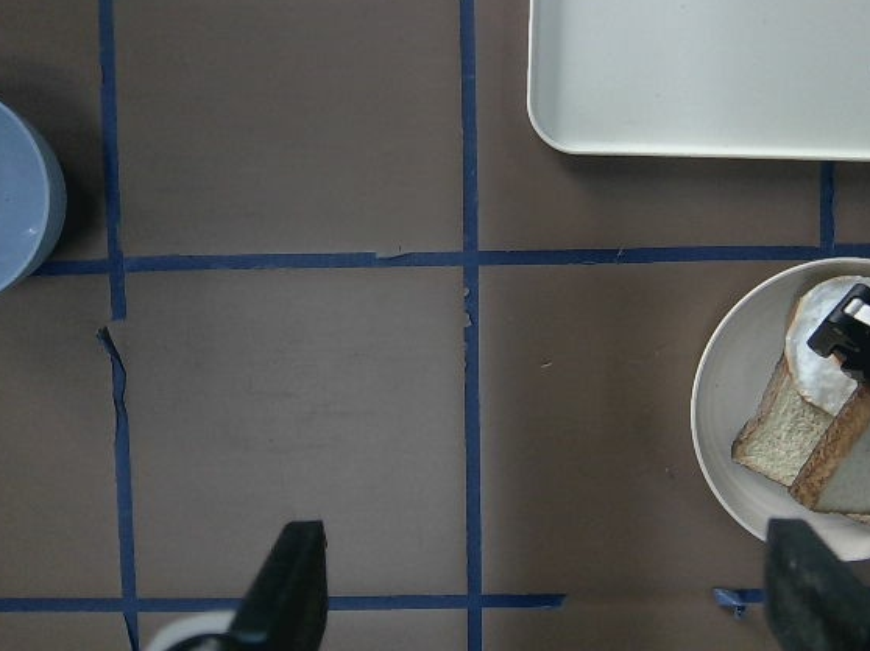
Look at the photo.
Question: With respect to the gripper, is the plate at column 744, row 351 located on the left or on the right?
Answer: right

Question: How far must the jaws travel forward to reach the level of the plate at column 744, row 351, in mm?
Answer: 326

